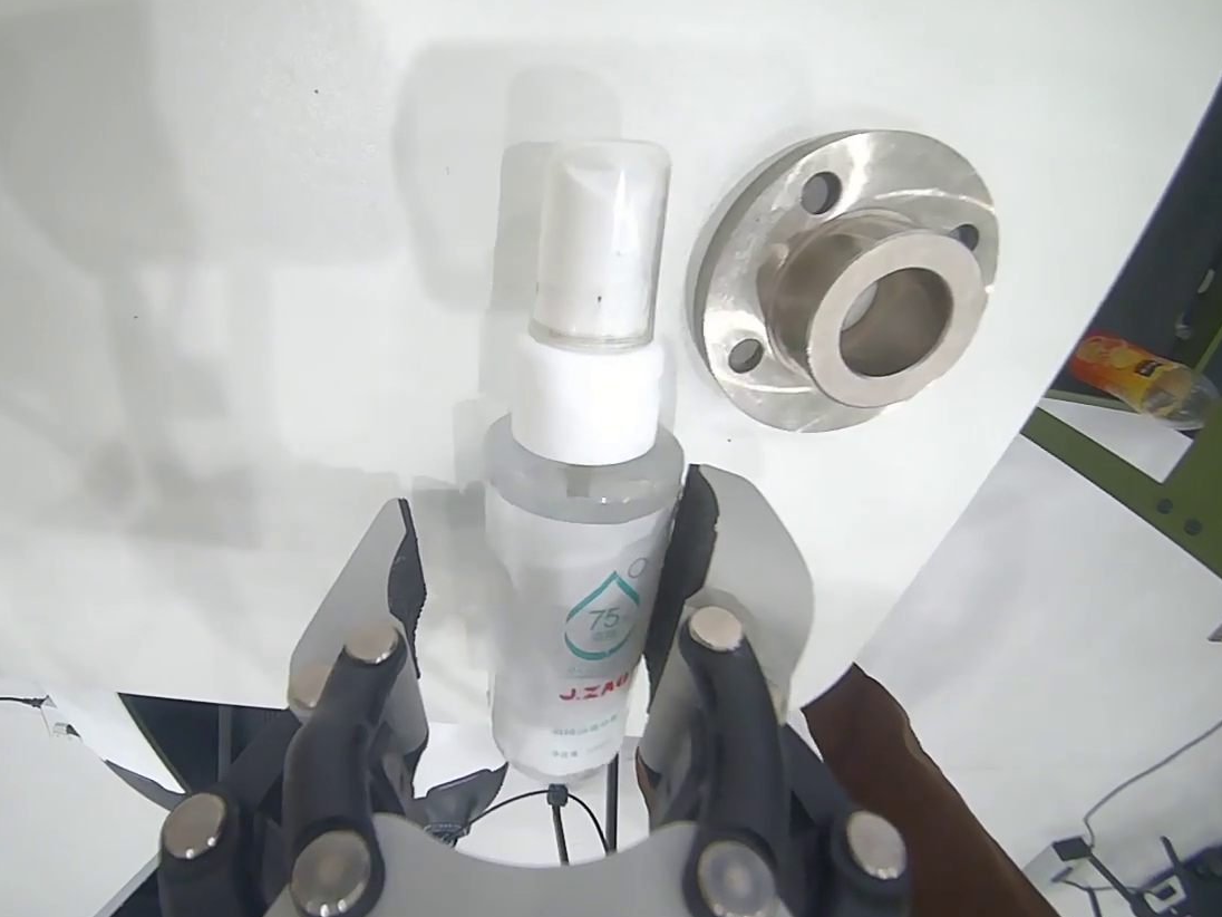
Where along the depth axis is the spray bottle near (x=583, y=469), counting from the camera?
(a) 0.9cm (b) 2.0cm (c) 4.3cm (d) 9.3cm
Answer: (d)
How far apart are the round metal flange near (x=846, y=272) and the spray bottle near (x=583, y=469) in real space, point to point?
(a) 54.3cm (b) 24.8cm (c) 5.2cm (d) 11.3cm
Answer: (c)
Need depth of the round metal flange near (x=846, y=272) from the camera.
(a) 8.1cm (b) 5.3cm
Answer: (a)
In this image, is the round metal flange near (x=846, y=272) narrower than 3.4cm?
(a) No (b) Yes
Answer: (a)
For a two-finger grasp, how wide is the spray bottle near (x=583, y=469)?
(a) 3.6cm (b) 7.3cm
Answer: (a)
